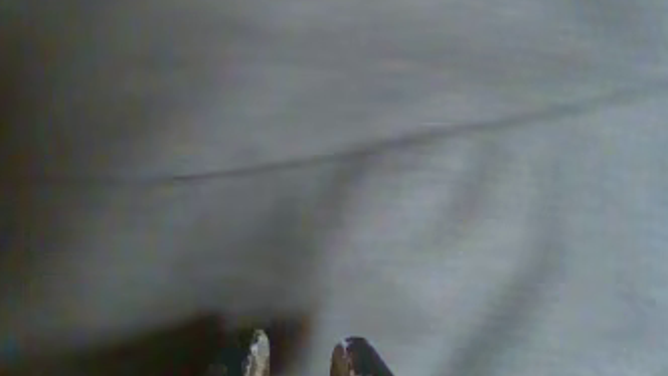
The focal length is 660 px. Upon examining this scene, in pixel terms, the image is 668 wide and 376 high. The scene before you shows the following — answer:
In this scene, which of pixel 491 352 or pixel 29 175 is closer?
pixel 29 175

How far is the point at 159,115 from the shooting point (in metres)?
0.125

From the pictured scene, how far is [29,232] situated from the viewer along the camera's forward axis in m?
0.122

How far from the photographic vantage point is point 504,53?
142 millimetres

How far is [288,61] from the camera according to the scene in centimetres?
12.9

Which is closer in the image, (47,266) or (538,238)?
(47,266)

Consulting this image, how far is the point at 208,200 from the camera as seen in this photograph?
0.132 metres

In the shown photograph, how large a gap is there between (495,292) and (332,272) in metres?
0.039

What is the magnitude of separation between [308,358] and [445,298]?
0.033m

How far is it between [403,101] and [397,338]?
52mm

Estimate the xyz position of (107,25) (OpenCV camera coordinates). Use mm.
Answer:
(-42, -30, 117)

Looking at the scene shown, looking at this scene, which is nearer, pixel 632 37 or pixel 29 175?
pixel 29 175

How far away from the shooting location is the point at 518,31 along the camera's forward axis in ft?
0.465

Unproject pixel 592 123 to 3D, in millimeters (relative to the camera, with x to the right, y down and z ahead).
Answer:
(59, -15, 152)

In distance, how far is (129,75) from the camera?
0.121 metres

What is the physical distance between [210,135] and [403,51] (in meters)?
0.043

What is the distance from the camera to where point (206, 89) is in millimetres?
126

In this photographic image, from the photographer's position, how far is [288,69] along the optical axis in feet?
0.425

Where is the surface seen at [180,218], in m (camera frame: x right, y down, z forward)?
(-0.031, 0.006, 0.131)

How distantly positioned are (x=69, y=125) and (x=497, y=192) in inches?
3.59

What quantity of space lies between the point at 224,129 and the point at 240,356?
0.057m
